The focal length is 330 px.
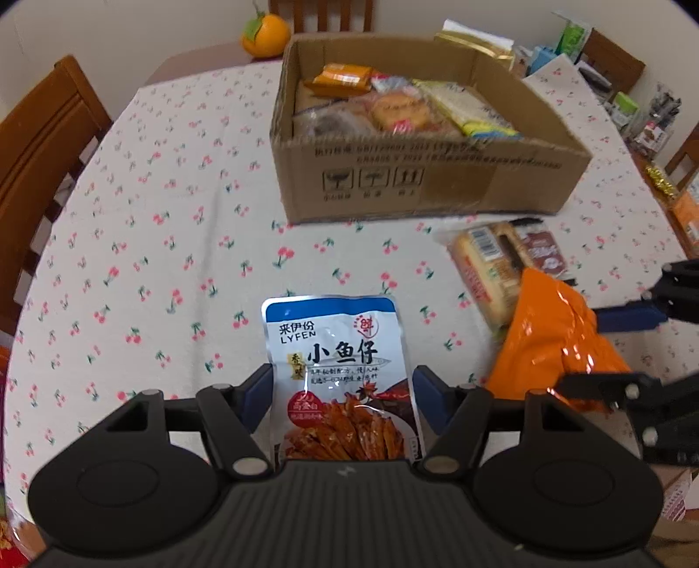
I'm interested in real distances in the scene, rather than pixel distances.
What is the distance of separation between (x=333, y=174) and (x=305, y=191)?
23mm

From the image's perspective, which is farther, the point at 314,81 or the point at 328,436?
the point at 314,81

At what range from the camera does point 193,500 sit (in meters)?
0.046

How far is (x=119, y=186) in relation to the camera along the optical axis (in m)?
0.264

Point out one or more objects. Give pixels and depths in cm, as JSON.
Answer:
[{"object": "table", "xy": [174, 244], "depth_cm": 22.9}, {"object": "cardboard box", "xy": [419, 184], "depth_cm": 21.4}]

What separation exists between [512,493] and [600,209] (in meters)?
0.365

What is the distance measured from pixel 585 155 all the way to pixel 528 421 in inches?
9.18

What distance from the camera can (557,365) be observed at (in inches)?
5.51

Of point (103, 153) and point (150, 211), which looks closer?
point (150, 211)

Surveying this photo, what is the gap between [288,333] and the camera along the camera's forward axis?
163 millimetres

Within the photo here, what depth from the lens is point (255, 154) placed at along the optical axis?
28.1 cm

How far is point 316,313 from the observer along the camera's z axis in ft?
0.555

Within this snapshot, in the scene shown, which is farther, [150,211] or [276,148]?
[150,211]

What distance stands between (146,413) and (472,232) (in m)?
0.219

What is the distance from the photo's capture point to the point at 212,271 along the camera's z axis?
0.218 meters

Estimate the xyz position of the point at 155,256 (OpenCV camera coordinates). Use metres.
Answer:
(-0.151, -0.030, 0.224)

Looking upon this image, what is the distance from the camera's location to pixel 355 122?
25.7 centimetres

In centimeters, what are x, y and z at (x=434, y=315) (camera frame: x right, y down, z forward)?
(5.8, 1.4, 20.8)
